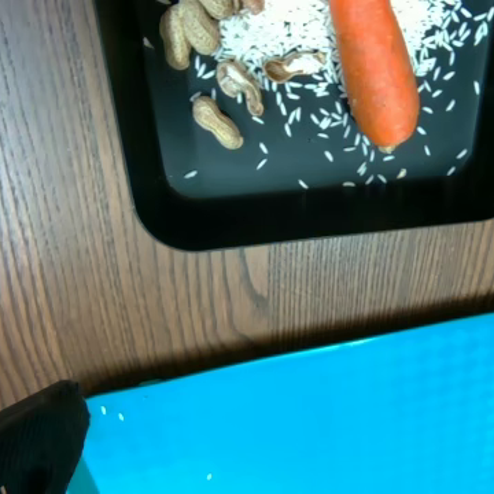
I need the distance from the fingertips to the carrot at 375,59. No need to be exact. 15 centimeters
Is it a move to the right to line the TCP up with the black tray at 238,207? no
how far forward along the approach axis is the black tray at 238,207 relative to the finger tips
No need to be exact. 14 centimeters
